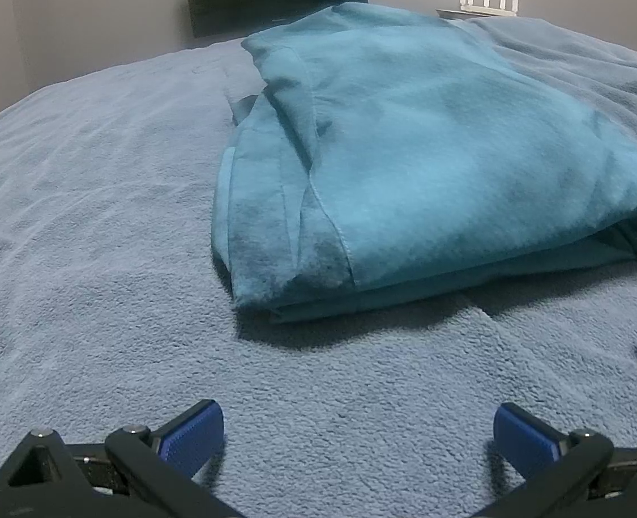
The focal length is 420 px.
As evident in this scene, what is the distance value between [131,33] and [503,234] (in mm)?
2482

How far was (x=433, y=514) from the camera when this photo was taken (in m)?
0.13

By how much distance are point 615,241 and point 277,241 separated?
22.0cm

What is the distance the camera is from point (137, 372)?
18.9cm

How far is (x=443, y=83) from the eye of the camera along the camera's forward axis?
255mm

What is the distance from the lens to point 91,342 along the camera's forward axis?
0.679 ft

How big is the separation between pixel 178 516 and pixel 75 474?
0.03 m

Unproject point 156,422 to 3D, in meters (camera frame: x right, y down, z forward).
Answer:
(-0.073, 0.070, 0.165)

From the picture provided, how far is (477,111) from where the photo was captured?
237 mm

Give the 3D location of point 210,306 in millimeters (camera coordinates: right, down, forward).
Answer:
(-58, 25, 221)

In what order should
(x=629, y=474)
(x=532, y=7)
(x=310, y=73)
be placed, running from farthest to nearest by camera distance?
(x=532, y=7) > (x=310, y=73) > (x=629, y=474)

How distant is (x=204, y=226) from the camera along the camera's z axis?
11.11 inches

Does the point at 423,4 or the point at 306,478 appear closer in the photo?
the point at 306,478

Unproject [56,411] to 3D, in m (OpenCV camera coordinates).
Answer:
(-0.134, 0.071, 0.171)

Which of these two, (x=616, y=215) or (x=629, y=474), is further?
(x=616, y=215)

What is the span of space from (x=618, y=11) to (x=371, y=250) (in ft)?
8.39

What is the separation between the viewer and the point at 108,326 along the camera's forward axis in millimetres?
215

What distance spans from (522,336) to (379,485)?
0.10 meters

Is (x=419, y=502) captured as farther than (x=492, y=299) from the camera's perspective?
No

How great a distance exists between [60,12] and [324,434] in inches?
111.22

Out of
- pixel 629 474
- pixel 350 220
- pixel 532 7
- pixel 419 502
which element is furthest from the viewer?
pixel 532 7

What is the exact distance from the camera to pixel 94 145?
46.7cm

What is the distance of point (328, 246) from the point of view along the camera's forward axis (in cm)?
18.2
